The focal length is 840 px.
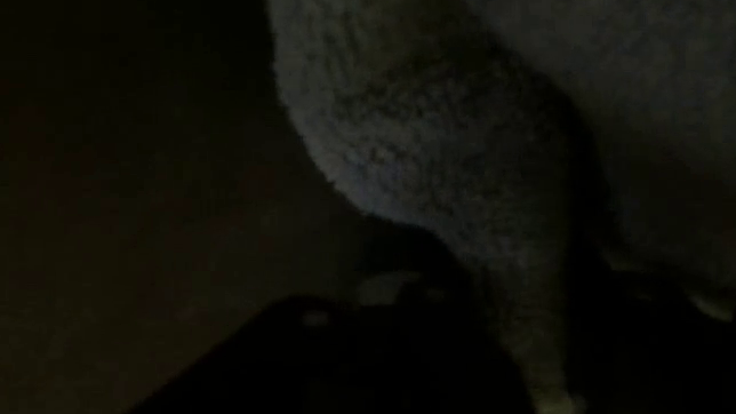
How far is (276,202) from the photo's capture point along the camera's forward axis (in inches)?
6.73

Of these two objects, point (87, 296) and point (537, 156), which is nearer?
point (537, 156)

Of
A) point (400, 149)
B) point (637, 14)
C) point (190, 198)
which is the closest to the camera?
point (637, 14)

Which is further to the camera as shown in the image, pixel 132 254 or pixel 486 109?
pixel 132 254

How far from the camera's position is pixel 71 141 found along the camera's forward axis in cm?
14.4

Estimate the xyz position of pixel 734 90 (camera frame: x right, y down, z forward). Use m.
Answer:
(0.048, -0.015, 0.111)

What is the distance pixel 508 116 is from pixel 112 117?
68mm

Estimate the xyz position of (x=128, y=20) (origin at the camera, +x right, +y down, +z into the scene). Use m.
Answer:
(-0.040, -0.031, 0.137)

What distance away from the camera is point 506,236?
0.136 metres

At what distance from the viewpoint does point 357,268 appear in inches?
7.45

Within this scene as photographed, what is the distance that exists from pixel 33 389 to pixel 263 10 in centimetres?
8.9

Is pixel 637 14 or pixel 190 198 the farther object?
pixel 190 198

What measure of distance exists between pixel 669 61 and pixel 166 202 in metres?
0.094

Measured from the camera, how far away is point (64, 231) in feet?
0.502

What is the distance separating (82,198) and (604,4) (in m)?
0.096

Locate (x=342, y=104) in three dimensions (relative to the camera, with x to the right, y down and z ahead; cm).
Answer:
(-0.4, -1.6, 12.8)

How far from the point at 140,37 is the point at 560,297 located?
8.4cm

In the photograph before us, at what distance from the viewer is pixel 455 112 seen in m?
0.127

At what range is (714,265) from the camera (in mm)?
137

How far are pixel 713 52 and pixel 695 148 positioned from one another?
17 mm

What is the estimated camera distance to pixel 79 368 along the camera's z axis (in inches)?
6.72

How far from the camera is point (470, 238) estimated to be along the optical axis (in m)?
0.137

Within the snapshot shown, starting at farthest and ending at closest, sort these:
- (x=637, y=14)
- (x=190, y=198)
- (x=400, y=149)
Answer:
1. (x=190, y=198)
2. (x=400, y=149)
3. (x=637, y=14)
